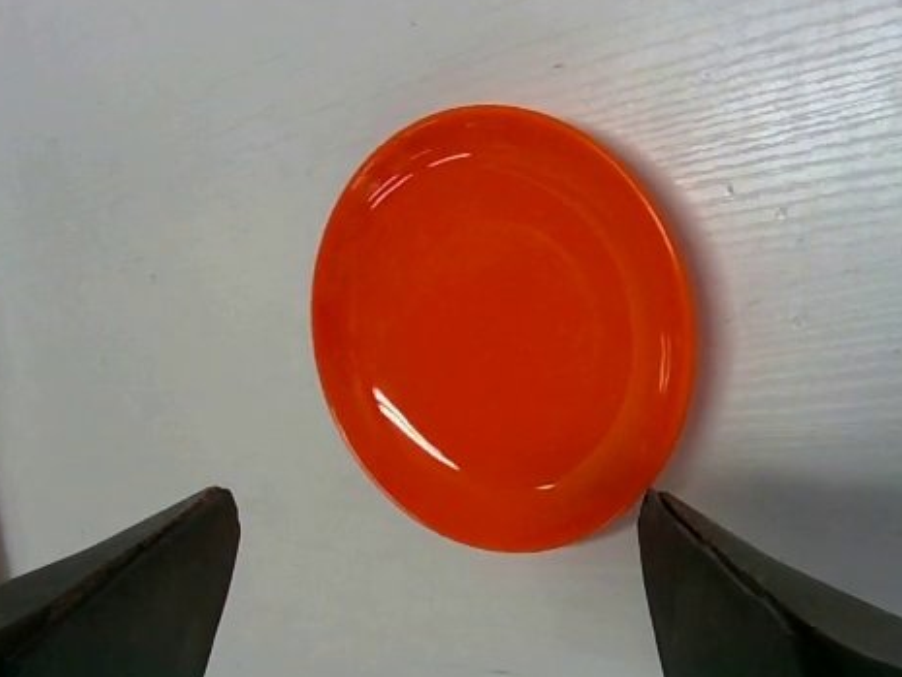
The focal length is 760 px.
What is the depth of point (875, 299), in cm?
20.5
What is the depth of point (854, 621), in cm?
8.3
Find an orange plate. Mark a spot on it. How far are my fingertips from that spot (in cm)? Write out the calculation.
Where the fingertips would meet: at (437, 505), depth ≈ 14.9 cm
Orange plate: at (507, 322), depth ≈ 26.0 cm
Forward = object depth - fingertip depth = 26.0 - 14.9 = 11.1 cm
Right of the fingertips ≈ 1.9 cm
Down from the fingertips ≈ -5.0 cm
Distance = sqrt(forward^2 + right^2 + down^2) = sqrt(11.1^2 + 1.9^2 + (-5.0)^2) = 12.3 cm
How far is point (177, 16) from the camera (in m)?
0.326
